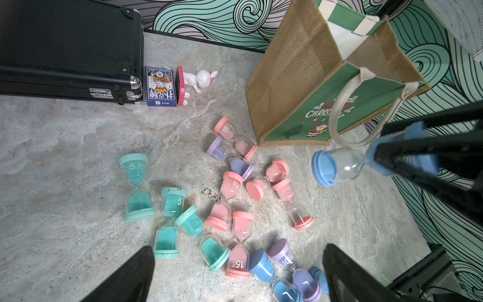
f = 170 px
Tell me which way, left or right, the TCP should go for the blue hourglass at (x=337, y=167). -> Easy: right.
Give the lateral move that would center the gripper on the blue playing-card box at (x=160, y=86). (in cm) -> Best guess: 17.1 centimeters left.
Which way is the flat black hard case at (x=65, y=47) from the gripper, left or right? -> For the flat black hard case at (x=65, y=47), it's left.
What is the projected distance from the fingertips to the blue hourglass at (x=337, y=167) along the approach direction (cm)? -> 11.2 centimeters more.
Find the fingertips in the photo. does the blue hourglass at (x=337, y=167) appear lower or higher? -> In the photo, the blue hourglass at (x=337, y=167) appears higher than the fingertips.
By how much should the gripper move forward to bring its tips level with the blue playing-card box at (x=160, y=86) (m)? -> About 0.336 meters.
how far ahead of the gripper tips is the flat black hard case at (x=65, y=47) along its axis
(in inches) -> 10.8 inches forward.
